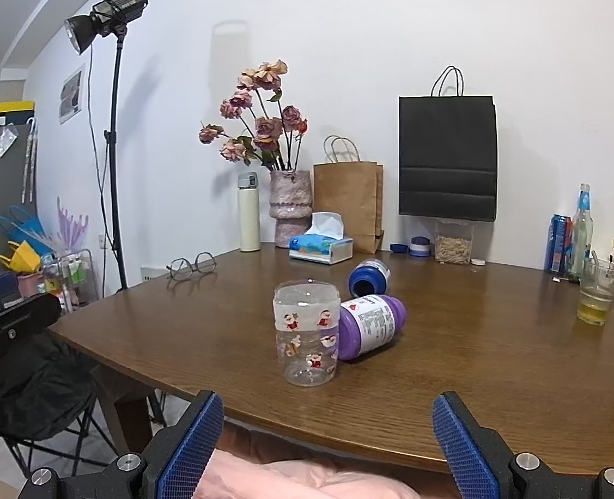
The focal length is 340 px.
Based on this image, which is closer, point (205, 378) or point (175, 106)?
point (205, 378)

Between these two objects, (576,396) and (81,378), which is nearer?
(576,396)

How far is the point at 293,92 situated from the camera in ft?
3.389

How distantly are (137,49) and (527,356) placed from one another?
1922 mm

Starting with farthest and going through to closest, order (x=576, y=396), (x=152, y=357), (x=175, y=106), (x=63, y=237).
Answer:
(x=63, y=237) > (x=175, y=106) > (x=152, y=357) > (x=576, y=396)

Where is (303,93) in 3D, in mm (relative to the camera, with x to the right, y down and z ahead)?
(-19, -517, 1021)

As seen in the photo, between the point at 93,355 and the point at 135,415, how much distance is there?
241mm

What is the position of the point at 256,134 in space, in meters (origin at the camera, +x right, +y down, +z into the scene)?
(-0.141, -0.324, 0.894)

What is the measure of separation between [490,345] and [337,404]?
9.22 inches

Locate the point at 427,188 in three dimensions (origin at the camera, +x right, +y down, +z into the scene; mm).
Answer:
(301, -162, 801)

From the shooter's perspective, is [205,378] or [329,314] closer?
[329,314]

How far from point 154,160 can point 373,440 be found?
147.0cm

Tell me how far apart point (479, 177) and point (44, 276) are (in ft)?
7.751

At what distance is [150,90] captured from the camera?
132.1cm

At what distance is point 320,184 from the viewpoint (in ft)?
3.323

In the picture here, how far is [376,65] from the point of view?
90.1cm

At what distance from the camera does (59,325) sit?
0.469 metres

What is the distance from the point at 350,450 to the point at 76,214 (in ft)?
7.248

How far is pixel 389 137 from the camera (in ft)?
3.062

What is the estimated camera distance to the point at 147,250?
1.494 metres

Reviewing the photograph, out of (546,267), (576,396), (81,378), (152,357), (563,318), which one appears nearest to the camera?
(576,396)

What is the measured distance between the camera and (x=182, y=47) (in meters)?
1.204

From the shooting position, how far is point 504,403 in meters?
0.255
